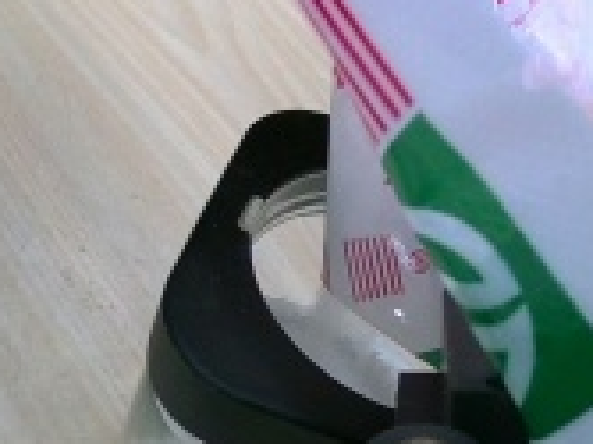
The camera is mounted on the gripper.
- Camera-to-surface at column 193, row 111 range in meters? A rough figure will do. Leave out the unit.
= 0.28
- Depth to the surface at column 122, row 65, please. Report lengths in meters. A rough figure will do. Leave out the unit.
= 0.28
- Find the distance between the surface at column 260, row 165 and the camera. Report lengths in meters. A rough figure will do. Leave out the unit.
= 0.15
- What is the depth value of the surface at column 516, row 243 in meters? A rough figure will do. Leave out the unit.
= 0.07
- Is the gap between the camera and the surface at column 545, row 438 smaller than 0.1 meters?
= yep
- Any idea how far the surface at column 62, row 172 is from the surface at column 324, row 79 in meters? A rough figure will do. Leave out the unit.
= 0.12
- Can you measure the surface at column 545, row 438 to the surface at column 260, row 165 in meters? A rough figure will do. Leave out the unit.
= 0.09
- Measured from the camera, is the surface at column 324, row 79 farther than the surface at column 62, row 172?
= yep
